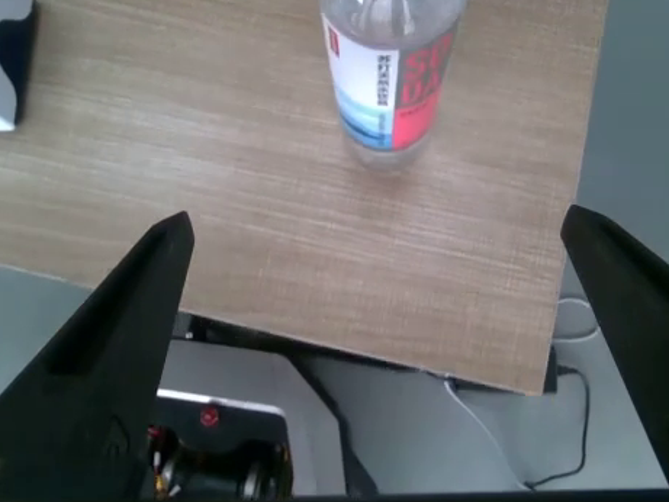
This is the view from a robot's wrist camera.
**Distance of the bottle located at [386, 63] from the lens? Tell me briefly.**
It's 18.5 centimeters away.

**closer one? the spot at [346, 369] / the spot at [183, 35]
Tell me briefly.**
The spot at [183, 35] is nearer the lens.

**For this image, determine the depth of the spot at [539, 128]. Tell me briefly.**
The spot at [539, 128] sits about 32.3 centimeters away.

